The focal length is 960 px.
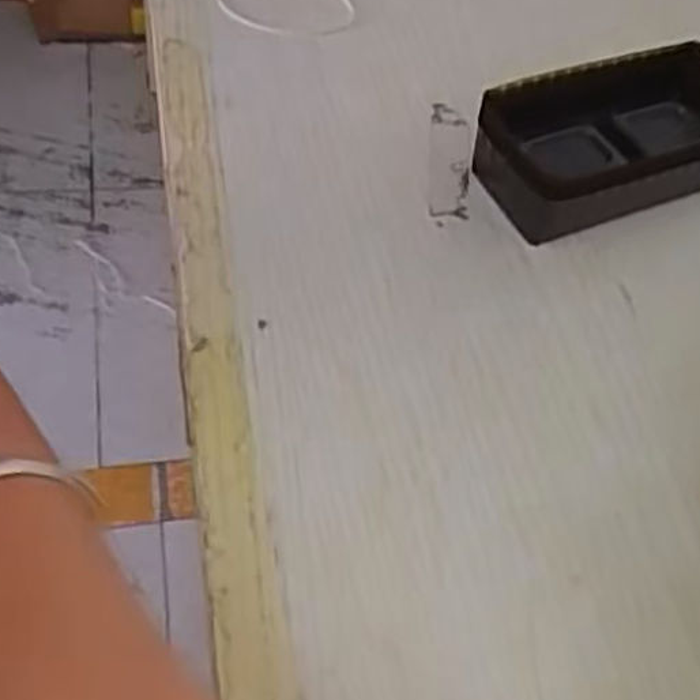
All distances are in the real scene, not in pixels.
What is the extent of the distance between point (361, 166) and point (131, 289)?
0.938m

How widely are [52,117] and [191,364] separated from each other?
1232mm

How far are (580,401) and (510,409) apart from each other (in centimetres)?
2.7

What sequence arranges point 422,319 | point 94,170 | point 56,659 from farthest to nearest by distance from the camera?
point 94,170, point 422,319, point 56,659

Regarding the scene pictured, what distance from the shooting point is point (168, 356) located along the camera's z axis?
49.27 inches

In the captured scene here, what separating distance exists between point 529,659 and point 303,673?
0.210 feet

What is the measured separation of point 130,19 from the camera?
4.975ft

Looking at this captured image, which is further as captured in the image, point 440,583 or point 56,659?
point 440,583

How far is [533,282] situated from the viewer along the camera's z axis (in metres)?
0.360

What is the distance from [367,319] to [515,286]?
60mm

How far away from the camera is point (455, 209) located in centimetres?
37.9

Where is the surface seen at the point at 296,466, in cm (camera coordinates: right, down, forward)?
(-1.7, 3.7, 30.2)

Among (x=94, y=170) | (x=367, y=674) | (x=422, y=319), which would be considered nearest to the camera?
(x=367, y=674)

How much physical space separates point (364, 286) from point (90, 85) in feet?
4.205

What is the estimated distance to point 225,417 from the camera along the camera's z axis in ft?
1.008

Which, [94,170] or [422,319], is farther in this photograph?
[94,170]

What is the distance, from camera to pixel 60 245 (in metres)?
1.301

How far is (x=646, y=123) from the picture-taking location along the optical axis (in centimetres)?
40.4

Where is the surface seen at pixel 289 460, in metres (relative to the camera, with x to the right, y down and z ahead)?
(-0.019, 0.035, 0.303)

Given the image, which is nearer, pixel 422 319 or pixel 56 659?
pixel 56 659

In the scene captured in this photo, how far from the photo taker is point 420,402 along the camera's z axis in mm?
316

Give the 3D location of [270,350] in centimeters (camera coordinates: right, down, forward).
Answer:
(-2.7, 0.0, 33.0)

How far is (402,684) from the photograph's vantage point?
0.263m
